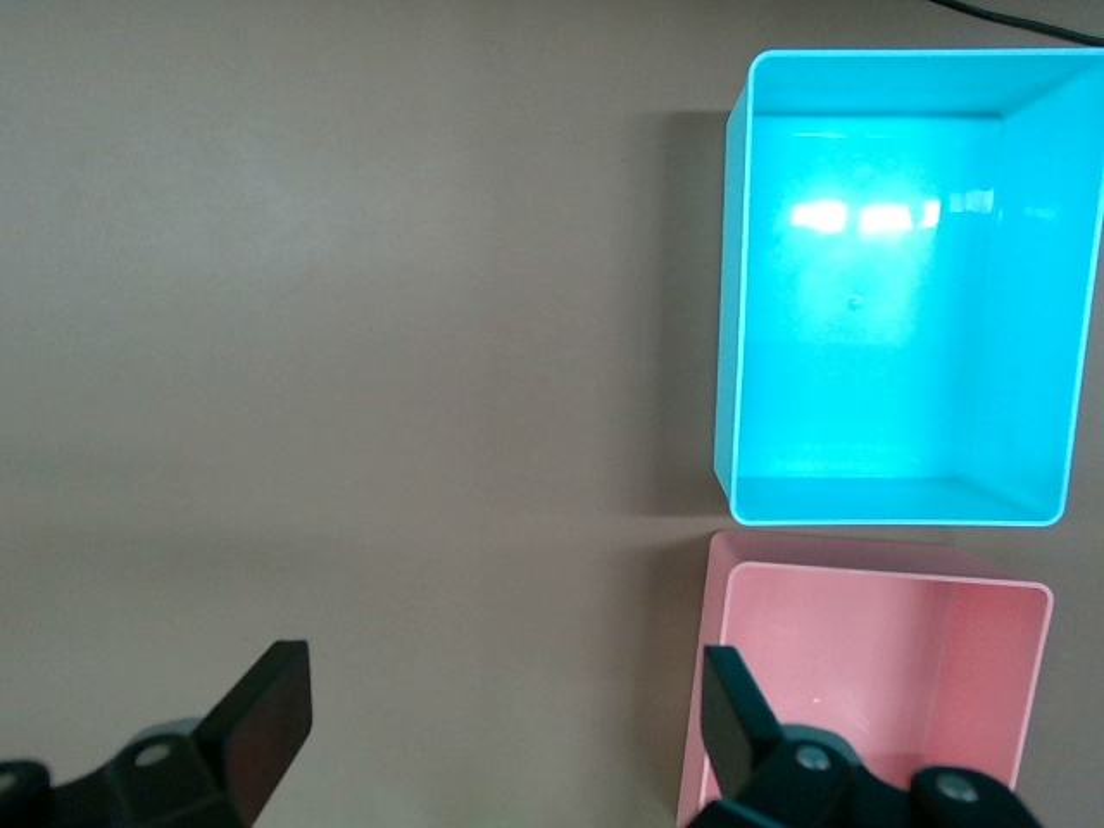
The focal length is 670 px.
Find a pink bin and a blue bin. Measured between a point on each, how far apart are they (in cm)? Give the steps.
Pink bin: at (903, 647), depth: about 58.8 cm
Blue bin: at (915, 199), depth: about 53.4 cm
Offset in the image plane: about 38.1 cm
Depth offset = 58.8 - 53.4 = 5.4 cm
Straight-line distance = sqrt(offset in the image plane^2 + depth offset^2) = sqrt(38.1^2 + 5.4^2) = 38.5 cm
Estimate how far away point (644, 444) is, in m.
0.570
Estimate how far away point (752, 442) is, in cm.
56.7
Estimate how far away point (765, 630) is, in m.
0.587
